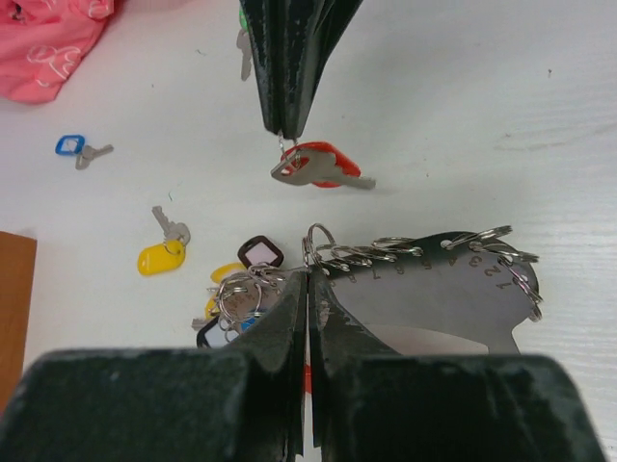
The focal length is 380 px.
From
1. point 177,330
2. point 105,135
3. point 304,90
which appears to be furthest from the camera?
point 105,135

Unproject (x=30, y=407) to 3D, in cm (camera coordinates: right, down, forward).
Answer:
(-2.3, 1.5, 3.1)

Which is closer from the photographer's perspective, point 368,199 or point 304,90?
point 304,90

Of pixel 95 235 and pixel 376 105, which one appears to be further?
pixel 95 235

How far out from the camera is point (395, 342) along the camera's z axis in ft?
0.520

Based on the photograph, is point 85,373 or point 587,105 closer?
point 85,373

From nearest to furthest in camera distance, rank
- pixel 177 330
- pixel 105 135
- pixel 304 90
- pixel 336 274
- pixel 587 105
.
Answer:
1. pixel 304 90
2. pixel 336 274
3. pixel 587 105
4. pixel 177 330
5. pixel 105 135

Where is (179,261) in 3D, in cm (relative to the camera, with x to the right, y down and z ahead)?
(-9.8, 2.3, 27.3)

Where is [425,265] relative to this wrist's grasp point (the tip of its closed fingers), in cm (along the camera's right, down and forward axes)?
(4.2, -0.7, -1.5)

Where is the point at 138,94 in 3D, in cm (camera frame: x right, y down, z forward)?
(-16.9, -13.0, 35.8)

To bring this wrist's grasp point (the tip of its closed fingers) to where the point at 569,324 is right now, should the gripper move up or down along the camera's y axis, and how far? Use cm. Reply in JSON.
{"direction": "down", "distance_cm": 2.3}

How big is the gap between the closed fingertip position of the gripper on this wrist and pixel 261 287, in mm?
31

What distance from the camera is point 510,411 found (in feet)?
0.099

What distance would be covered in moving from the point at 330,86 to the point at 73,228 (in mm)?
269

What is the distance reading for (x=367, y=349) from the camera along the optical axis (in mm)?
75

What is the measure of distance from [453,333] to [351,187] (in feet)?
0.378

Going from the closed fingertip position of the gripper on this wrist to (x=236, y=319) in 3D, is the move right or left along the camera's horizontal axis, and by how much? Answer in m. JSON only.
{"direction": "left", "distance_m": 0.034}

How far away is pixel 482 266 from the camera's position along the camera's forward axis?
5.03 inches

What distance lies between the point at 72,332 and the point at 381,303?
0.285 meters

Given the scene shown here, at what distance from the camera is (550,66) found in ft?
0.645

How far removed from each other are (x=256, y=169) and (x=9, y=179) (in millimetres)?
350

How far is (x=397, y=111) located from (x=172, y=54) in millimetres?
240

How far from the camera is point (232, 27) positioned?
0.321 meters

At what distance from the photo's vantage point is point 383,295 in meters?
0.143

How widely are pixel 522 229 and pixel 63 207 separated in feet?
1.285

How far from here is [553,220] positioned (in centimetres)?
17.7

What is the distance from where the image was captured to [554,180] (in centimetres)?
18.1
